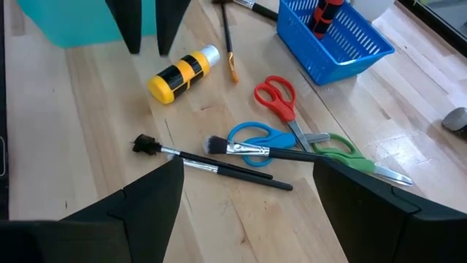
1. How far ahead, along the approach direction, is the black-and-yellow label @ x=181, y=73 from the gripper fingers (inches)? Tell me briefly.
About 7.4 inches, forward only.
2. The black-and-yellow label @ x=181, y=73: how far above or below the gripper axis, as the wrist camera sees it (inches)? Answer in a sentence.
Go 0.8 inches up.
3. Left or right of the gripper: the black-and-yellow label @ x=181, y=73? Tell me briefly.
Left, I think.
